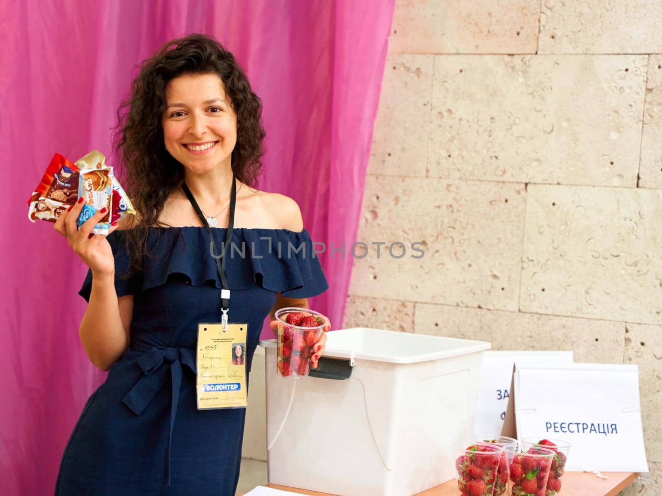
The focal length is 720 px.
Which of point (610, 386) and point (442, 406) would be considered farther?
point (610, 386)

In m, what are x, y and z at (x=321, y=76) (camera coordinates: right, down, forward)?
(-0.03, -0.50, 2.07)

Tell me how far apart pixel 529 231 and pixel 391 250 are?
1.31 ft

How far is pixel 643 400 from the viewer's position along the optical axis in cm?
193

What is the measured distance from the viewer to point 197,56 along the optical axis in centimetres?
154

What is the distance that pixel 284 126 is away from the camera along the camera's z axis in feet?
6.83

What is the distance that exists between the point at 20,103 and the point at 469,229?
1.36 m

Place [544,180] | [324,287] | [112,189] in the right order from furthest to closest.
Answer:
1. [544,180]
2. [324,287]
3. [112,189]

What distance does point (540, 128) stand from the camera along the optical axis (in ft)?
6.58

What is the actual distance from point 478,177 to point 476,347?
0.66 metres

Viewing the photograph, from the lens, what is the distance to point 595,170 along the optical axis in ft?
6.45

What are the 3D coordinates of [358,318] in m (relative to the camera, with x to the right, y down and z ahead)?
(0.08, 0.22, 2.21)

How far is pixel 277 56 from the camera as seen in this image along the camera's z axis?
81.5 inches

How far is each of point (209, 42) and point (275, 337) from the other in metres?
0.68

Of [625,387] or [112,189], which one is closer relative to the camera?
[112,189]

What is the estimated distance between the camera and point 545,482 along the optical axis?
1.36m

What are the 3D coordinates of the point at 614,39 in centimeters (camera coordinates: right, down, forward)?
(76, -56, 194)

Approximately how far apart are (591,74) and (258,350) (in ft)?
4.16

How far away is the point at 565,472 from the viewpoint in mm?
1693

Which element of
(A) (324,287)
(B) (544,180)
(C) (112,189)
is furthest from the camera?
(B) (544,180)

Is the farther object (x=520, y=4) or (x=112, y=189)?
(x=520, y=4)

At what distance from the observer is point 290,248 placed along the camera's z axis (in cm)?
161

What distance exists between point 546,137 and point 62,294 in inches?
57.8
